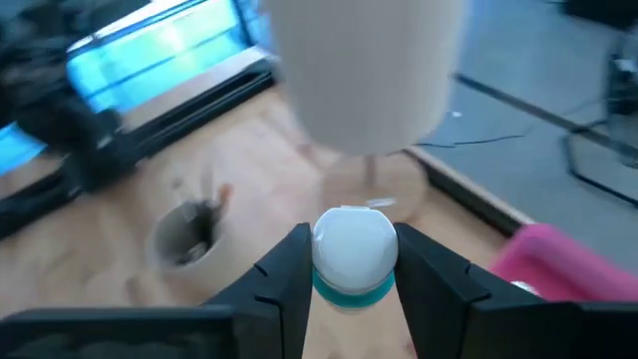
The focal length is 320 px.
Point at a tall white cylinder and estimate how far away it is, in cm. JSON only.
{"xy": [366, 50], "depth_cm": 20.8}
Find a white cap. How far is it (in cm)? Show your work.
Location: (355, 244)
Edges: (354, 207), (354, 293)
Size in pixels = 293 − 207 = 86 px
True size ≈ 2.5 cm
Depth = focal length × true size / size in pixels = 320 × 2.5 / 86 = 9.3 cm
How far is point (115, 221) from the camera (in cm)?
50.3
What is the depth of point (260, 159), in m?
0.545
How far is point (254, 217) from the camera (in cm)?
46.9
